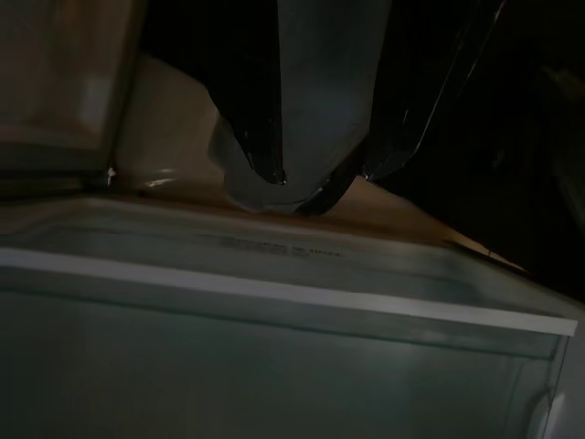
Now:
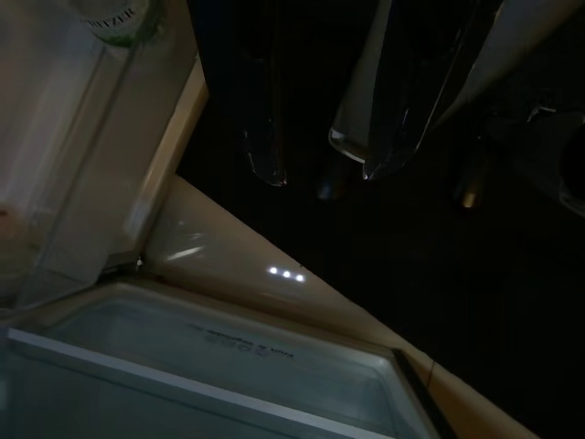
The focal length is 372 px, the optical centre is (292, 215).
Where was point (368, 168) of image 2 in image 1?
on the gripper
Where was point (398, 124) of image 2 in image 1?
on the gripper
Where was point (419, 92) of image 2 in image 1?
on the gripper
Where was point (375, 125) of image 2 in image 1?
on the gripper
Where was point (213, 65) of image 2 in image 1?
on the gripper
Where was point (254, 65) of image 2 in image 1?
on the gripper
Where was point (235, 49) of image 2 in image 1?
on the gripper
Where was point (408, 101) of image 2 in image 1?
on the gripper
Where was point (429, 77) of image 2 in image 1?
on the gripper
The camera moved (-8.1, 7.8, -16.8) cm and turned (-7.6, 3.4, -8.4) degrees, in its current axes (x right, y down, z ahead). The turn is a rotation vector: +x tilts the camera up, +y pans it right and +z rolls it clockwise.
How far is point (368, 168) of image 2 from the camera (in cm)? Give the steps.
Match in image 1: it moves with the camera, so can't triangulate
Estimated depth ~ 10.7 cm
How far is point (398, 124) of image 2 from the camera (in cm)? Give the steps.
Match in image 1: it moves with the camera, so can't triangulate
Estimated depth ~ 8.2 cm
